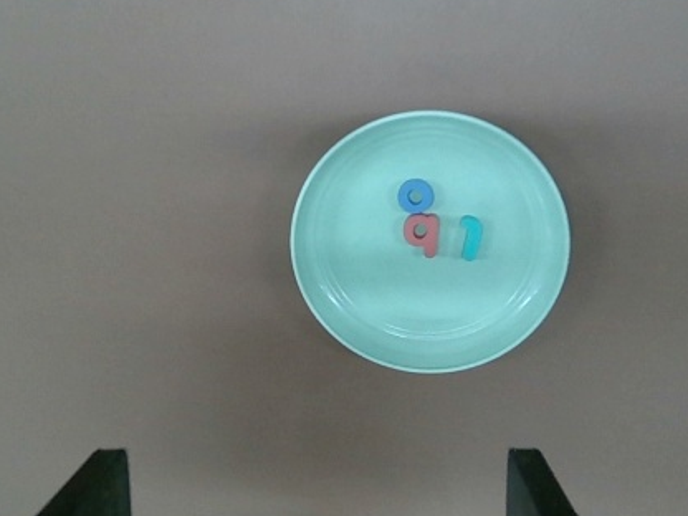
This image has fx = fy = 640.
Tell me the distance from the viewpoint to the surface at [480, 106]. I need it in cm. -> 44.0
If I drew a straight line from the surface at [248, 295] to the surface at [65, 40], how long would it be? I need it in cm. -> 23.2
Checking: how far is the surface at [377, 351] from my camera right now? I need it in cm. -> 49.1
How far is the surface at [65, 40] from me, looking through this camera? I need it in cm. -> 46.0
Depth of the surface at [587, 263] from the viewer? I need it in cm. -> 46.9
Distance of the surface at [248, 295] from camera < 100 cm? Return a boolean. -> True
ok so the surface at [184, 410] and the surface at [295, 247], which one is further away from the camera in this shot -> surface at [184, 410]
